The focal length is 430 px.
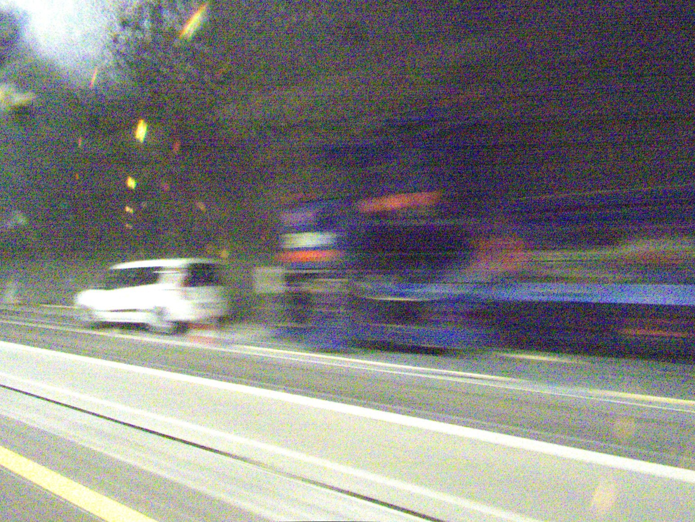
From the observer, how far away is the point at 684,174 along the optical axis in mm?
8011

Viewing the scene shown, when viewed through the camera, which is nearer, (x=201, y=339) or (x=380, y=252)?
(x=201, y=339)

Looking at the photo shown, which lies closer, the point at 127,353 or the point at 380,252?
the point at 127,353

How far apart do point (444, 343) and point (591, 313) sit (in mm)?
2428

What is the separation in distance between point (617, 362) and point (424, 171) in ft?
15.2

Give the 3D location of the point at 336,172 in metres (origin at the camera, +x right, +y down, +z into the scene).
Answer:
(-0.29, -2.18, 11.07)

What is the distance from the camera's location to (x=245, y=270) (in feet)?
44.6

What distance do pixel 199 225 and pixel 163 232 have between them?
1877 millimetres

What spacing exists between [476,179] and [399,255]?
95.8 inches

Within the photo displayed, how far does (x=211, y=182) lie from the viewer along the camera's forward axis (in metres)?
13.1

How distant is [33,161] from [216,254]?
8.79 meters

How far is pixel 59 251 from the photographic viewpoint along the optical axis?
1901cm

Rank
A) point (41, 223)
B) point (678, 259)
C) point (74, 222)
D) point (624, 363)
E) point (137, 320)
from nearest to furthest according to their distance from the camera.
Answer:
1. point (678, 259)
2. point (624, 363)
3. point (137, 320)
4. point (74, 222)
5. point (41, 223)

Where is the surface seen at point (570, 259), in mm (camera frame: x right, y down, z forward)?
(3656, -15, 7201)

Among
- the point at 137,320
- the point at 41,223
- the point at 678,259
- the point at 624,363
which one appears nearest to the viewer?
the point at 678,259

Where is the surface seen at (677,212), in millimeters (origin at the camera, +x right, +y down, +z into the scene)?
(4860, -684, 6558)

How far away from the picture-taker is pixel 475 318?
820cm

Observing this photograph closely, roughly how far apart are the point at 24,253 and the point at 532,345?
916 inches

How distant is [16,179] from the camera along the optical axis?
57.6 ft

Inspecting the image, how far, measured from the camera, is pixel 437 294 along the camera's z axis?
7393 millimetres

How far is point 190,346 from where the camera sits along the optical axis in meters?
8.80

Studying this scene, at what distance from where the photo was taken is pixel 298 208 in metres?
9.29
